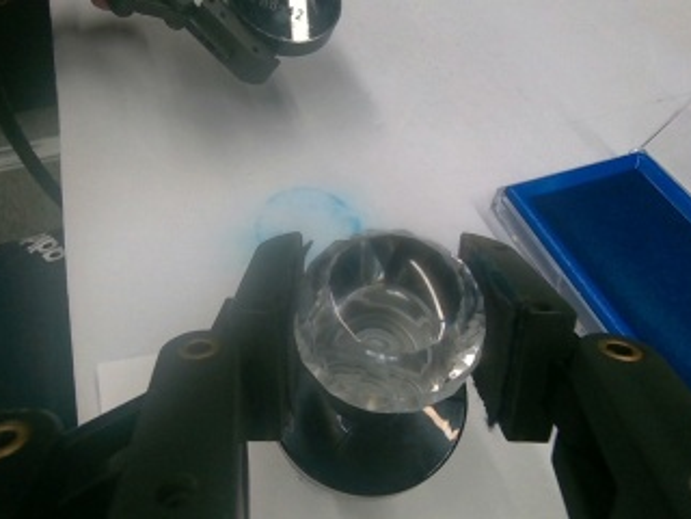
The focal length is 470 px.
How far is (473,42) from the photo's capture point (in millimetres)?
318

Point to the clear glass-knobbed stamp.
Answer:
[387, 308]

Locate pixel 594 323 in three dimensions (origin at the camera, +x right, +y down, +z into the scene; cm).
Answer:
(10.0, 2.5, 18.7)

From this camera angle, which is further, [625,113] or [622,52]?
[622,52]

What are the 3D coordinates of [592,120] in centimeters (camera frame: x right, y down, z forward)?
(14.7, -8.3, 27.8)

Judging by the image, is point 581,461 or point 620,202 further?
point 620,202

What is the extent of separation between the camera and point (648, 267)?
201 mm

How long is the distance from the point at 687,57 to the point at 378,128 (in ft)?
0.773

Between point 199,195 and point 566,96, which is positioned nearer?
point 199,195

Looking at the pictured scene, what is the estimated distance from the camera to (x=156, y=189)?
228mm

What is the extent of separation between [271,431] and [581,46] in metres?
0.349

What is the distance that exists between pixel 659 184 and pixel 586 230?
54 mm

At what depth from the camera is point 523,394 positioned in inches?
3.12

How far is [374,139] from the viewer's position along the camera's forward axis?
0.843ft

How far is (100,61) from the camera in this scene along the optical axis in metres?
0.283

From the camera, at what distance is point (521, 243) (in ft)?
0.712

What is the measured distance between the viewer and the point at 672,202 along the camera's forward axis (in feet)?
0.731

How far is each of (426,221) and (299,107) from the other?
4.12 inches
